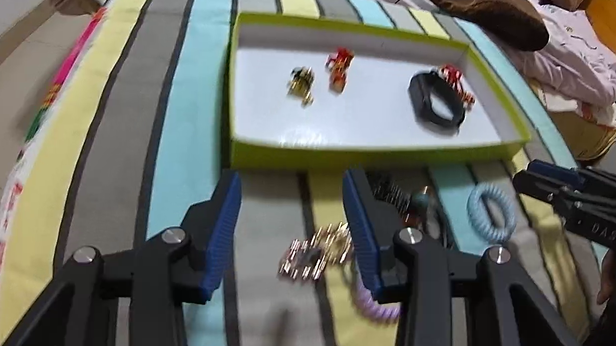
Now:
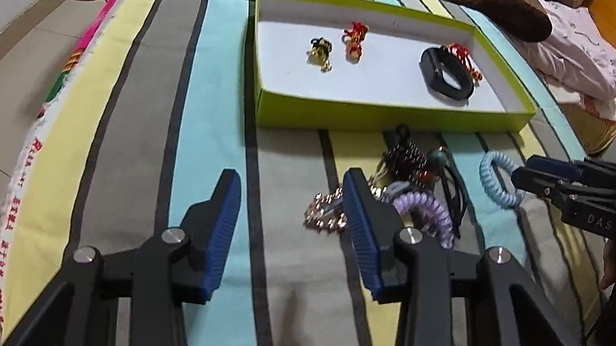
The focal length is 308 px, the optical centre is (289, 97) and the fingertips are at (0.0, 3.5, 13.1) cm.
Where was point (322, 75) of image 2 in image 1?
[303, 111]
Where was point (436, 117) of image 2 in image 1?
[423, 155]
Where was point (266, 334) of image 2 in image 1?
out of view
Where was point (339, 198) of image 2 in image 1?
[316, 245]
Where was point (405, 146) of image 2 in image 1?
[387, 189]
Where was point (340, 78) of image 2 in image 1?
[322, 114]
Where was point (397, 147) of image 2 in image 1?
[379, 189]
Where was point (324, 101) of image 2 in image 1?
[301, 147]
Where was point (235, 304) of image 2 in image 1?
out of view
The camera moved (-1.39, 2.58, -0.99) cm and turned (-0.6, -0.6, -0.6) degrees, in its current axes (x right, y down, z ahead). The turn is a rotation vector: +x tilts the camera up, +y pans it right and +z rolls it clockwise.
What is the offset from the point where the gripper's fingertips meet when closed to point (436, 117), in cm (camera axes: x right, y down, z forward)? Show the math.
In image 1: (423, 155)
Lens distortion: too large to triangulate
Depth by eye ≈ 21.7 cm
Right of the camera ≈ 11.3 cm
Down from the camera ≈ 1.5 cm
Offset = (right, down, depth) − fingertips = (11.3, 1.5, 21.7) − (0.0, 3.5, 13.1) = (11.3, -2.0, 8.6) cm
Would the fingertips close on that exact spot? no
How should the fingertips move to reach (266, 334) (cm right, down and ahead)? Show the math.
In image 1: out of view, so can't triangulate
Depth by eye ≈ 11.7 cm
Right of the camera ≈ -1.1 cm
Down from the camera ≈ 11.5 cm
Offset = (right, down, depth) − fingertips = (-1.1, 11.5, 11.7) − (0.0, 3.5, 13.1) = (-1.1, 8.0, -1.4) cm
Would the fingertips close on that exact spot? no
